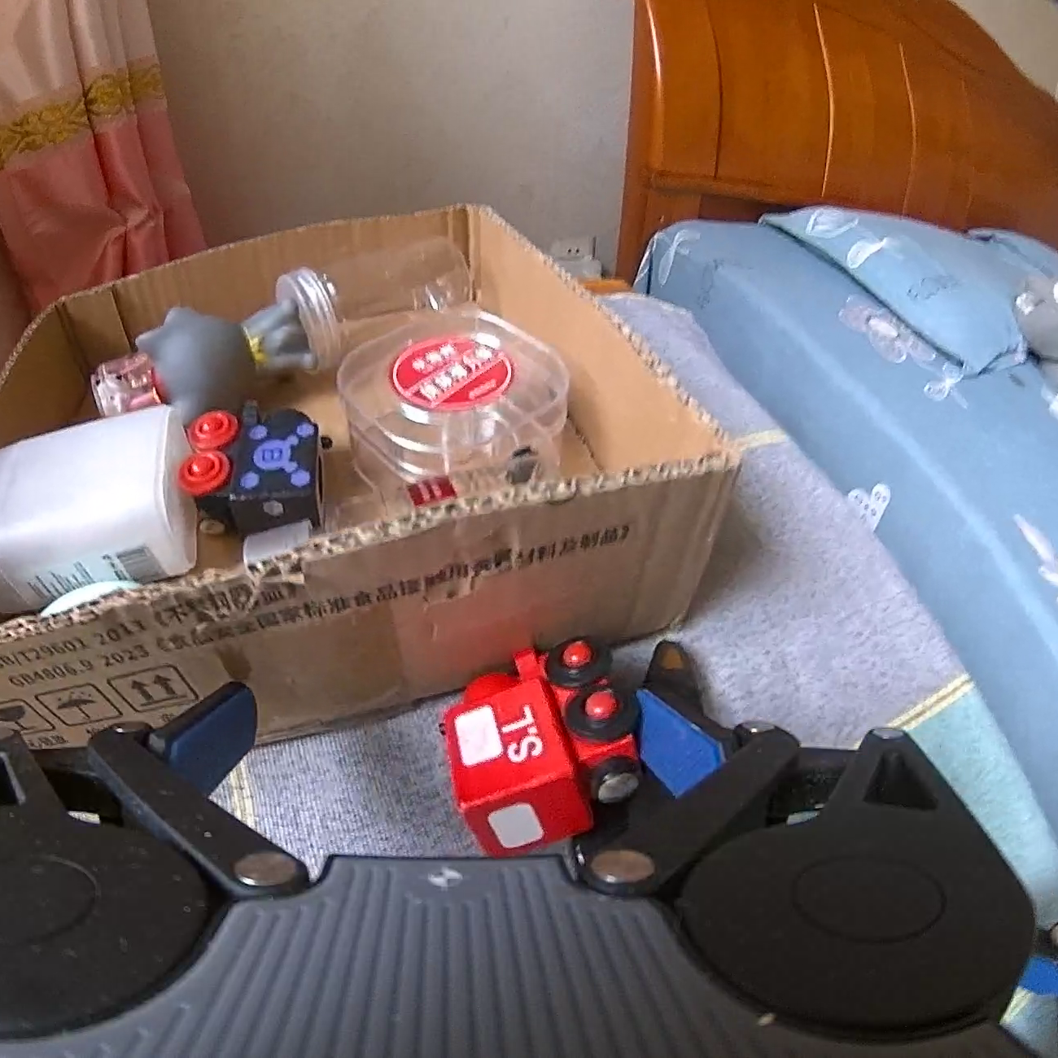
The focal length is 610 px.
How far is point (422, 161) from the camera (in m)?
0.846
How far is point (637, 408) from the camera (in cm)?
19.0
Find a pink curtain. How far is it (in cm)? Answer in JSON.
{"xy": [67, 146], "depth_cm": 43.3}
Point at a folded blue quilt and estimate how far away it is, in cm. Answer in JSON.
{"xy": [900, 454], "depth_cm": 45.6}
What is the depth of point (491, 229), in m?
0.286
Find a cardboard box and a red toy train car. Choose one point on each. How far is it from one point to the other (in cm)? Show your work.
Cardboard box: at (369, 595), depth ~ 13.7 cm
Red toy train car: at (525, 758), depth ~ 13.9 cm
Difference in the image plane ~ 5.4 cm
Depth difference = 13.9 - 13.7 = 0.2 cm
Total distance = sqrt(difference in the image plane**2 + depth difference**2) = sqrt(5.4**2 + 0.2**2) = 5.4 cm
